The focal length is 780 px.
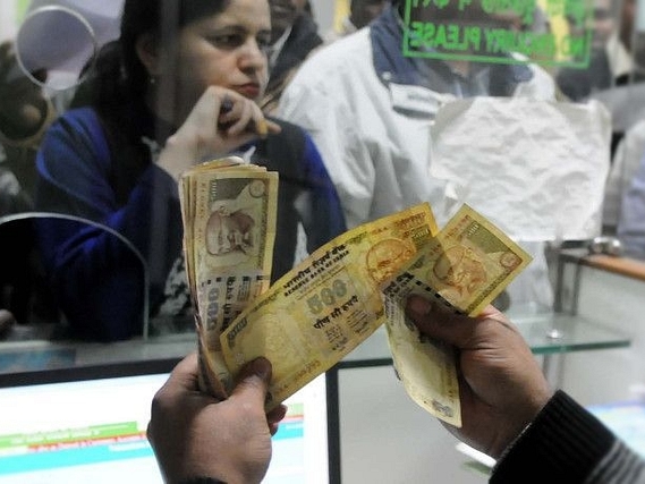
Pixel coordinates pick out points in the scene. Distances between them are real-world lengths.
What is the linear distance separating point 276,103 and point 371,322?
32 cm

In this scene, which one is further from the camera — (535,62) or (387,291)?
(535,62)

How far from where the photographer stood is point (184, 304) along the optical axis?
852 millimetres

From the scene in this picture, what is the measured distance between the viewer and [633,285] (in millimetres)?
1051

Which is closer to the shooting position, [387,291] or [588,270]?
[387,291]

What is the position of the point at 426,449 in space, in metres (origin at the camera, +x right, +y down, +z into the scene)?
(0.13, 0.26, 0.99)

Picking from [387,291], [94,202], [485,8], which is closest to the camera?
[387,291]

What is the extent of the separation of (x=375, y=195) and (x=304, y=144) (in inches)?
4.1

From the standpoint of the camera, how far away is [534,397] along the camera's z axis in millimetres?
657

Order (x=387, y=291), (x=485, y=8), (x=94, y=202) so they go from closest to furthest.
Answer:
(x=387, y=291)
(x=94, y=202)
(x=485, y=8)

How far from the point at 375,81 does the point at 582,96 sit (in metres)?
0.31

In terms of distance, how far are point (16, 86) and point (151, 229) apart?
0.19 metres

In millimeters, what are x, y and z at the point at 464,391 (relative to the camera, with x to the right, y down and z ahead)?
(123, 130, 682)

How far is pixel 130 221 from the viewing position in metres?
0.82

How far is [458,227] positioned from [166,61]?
356 mm

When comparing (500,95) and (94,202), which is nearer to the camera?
(94,202)

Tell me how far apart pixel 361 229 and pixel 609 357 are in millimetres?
603

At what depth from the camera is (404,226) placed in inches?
24.3

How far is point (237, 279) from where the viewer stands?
1.88 feet

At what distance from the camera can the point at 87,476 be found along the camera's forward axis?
0.71 metres

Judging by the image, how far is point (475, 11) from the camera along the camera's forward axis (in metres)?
0.94

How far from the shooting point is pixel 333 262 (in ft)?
1.99

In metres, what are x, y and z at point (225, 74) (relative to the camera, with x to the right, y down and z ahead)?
(-0.10, -0.18, 0.82)
